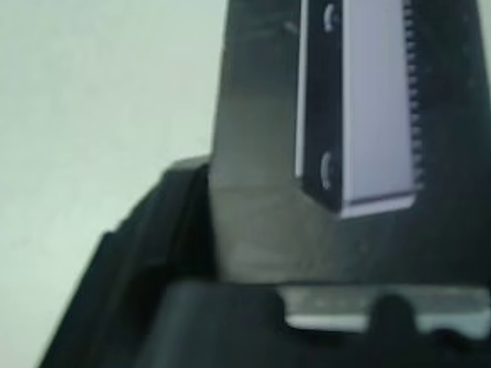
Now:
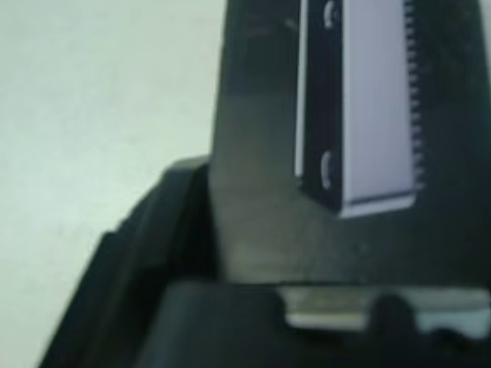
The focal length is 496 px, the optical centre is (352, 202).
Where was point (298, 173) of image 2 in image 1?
moved
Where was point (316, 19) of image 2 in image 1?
moved
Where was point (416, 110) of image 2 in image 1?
moved
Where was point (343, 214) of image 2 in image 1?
moved
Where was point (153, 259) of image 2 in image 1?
on the gripper
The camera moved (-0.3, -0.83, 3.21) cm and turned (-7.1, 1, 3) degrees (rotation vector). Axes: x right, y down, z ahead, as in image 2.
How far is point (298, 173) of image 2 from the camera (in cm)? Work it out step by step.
Match in image 1: it moved, so can't triangulate
Depth by eye ≈ 9.1 cm
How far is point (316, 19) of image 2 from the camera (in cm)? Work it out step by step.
Match in image 1: it moved, so can't triangulate
Depth by eye ≈ 10.1 cm
